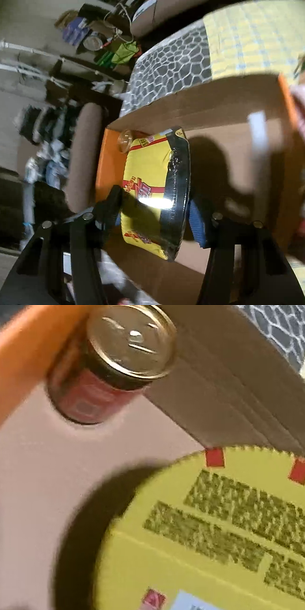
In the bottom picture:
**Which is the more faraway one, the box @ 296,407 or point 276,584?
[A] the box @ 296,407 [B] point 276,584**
[A] the box @ 296,407

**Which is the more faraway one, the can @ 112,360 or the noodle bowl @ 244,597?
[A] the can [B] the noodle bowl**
[A] the can

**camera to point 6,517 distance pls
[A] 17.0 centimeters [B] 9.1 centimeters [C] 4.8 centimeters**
[A] 17.0 centimeters

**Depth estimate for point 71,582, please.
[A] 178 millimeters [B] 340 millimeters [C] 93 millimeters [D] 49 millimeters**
[A] 178 millimeters

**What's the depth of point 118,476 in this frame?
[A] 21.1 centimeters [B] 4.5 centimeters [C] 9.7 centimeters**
[A] 21.1 centimeters

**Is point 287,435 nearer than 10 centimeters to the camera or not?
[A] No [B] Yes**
[A] No

